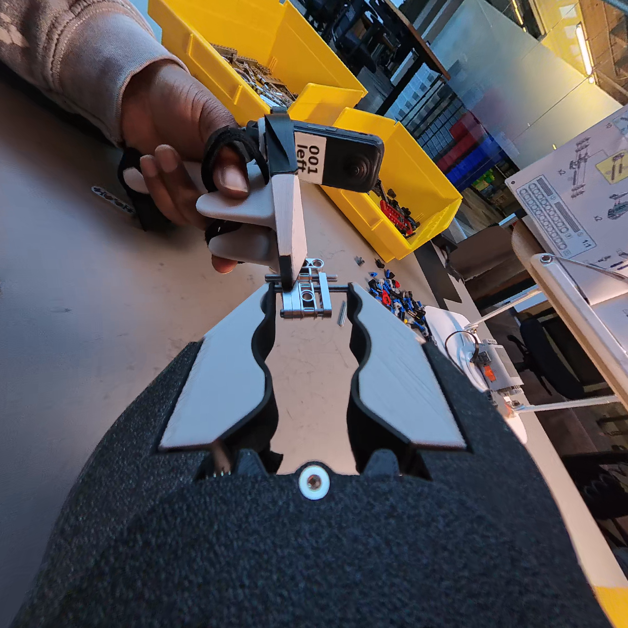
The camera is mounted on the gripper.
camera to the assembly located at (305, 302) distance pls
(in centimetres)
13.7
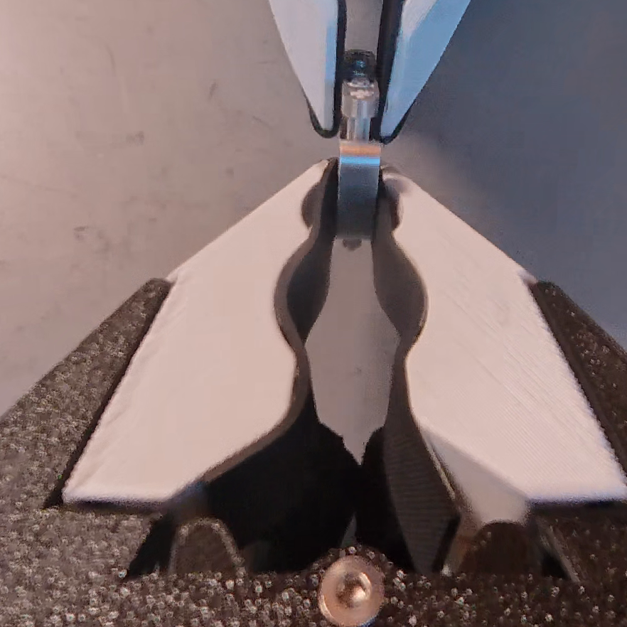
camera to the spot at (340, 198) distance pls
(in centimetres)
12.2
